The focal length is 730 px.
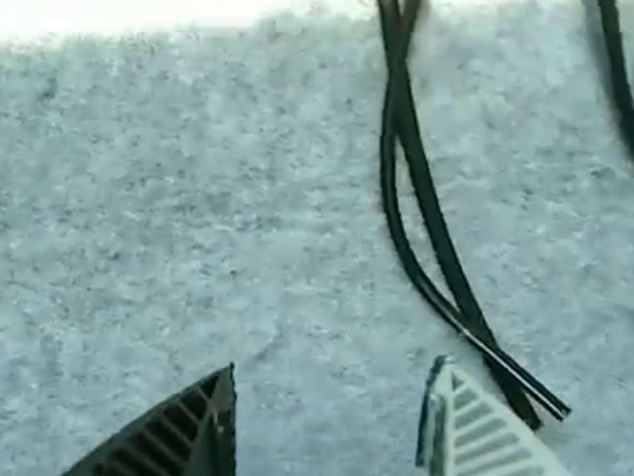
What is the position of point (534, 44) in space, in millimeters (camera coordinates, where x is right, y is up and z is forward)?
(55, 49, 192)

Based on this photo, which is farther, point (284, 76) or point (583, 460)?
point (583, 460)

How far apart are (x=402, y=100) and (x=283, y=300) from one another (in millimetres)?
63

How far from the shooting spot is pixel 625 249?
0.203m

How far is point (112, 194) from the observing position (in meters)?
0.200

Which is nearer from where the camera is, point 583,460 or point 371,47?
point 371,47

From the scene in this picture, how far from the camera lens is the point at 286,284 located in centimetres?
20.5

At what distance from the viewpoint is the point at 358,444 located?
21.6cm

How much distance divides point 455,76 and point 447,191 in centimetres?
2.9

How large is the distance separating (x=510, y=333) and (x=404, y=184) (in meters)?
0.053

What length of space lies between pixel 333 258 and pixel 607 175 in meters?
0.075

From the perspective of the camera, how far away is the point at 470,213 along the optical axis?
0.201 metres

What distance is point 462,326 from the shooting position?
20.4 cm

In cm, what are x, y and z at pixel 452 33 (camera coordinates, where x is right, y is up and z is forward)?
(3.4, 5.2, 19.2)

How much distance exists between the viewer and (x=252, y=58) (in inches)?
7.57

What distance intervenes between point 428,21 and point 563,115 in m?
0.043

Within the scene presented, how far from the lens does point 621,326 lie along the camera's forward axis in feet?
0.682

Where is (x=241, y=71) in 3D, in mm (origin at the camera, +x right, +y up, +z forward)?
(-20, 43, 193)

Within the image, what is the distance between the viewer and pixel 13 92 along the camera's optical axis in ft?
0.636

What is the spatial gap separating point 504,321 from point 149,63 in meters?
0.120
